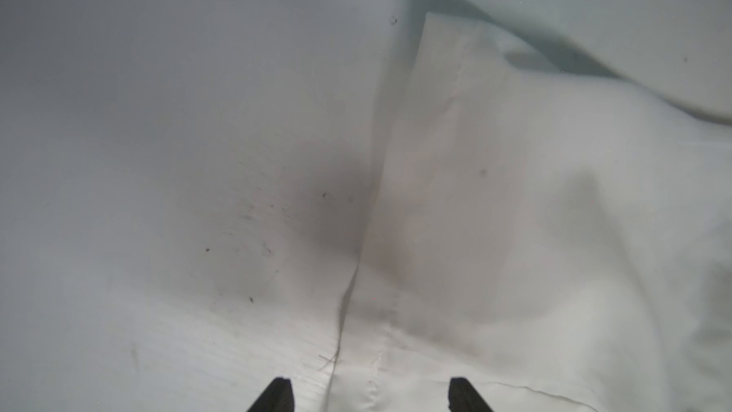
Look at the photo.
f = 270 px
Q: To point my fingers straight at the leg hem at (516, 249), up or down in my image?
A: up
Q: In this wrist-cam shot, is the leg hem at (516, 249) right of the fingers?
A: yes
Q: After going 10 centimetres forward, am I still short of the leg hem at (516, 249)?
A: no
